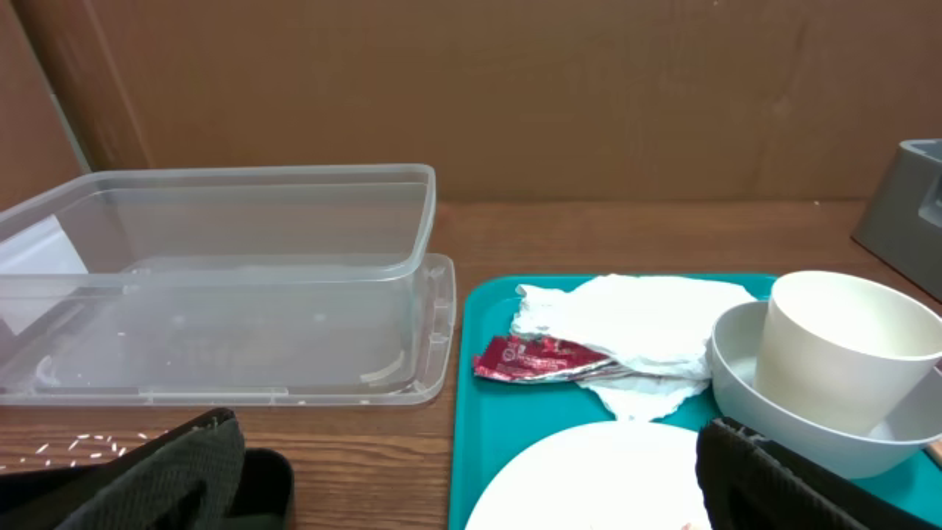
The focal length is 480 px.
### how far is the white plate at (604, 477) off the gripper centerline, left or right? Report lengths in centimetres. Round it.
right: 7 cm

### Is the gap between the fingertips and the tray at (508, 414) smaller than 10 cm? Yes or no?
no

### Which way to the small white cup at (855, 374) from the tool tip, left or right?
right

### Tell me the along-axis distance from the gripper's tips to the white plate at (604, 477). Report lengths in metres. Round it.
0.11 m

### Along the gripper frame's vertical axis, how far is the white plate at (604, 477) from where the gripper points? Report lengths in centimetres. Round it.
down: 14 cm

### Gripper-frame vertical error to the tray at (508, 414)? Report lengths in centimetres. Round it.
down: 15 cm

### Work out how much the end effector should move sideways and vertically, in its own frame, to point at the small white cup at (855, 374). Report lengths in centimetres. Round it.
right: 19 cm, then down: 8 cm

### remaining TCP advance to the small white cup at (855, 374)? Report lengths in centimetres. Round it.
11 cm

